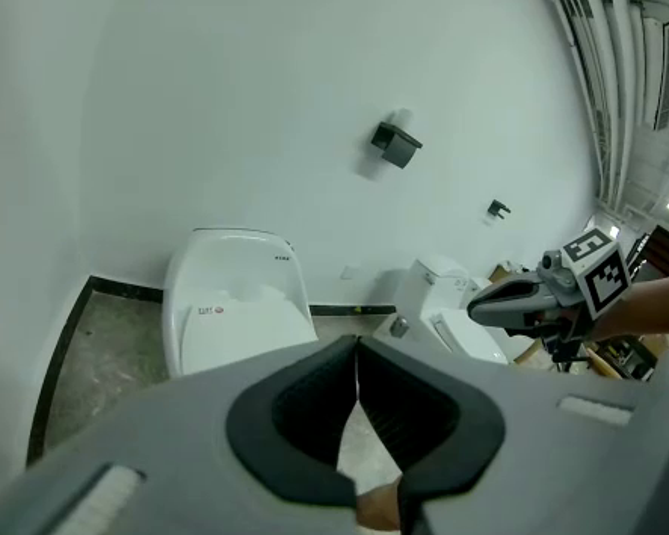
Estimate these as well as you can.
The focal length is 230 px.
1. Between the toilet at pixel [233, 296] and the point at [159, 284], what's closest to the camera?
the toilet at pixel [233, 296]
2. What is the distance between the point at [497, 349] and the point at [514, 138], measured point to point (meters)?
1.33 m
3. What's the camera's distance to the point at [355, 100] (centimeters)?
72 cm
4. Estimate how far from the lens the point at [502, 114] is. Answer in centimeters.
94 cm
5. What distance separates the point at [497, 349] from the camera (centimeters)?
104 cm
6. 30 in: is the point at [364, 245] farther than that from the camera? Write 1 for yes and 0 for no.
1
